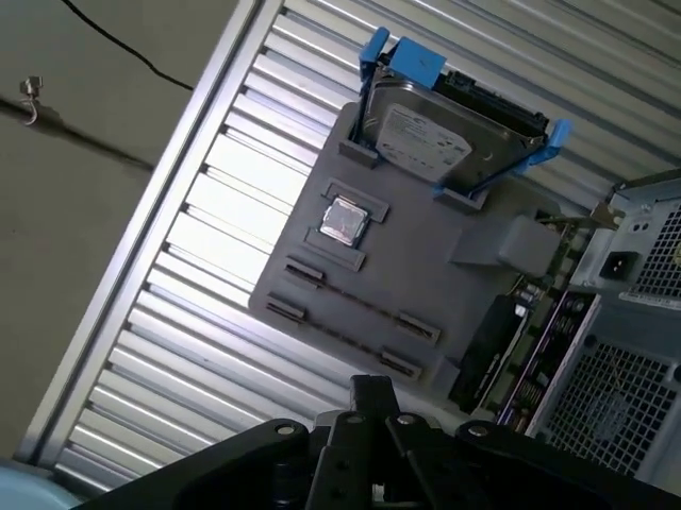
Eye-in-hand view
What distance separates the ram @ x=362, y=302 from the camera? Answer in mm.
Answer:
370 millimetres
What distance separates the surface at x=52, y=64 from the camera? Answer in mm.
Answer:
1170 millimetres
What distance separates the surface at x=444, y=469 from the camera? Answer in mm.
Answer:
84 millimetres
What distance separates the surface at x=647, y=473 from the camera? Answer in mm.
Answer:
219 millimetres
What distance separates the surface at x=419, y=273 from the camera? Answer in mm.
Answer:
371 millimetres
